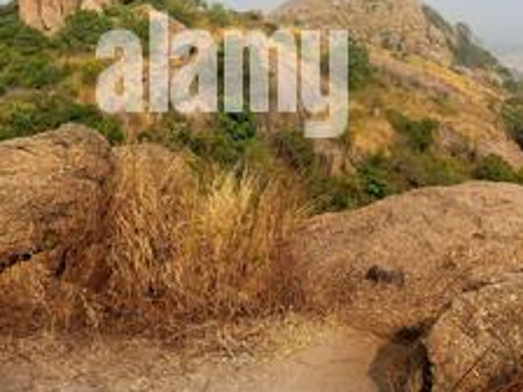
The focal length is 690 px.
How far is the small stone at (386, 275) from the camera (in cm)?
504.7
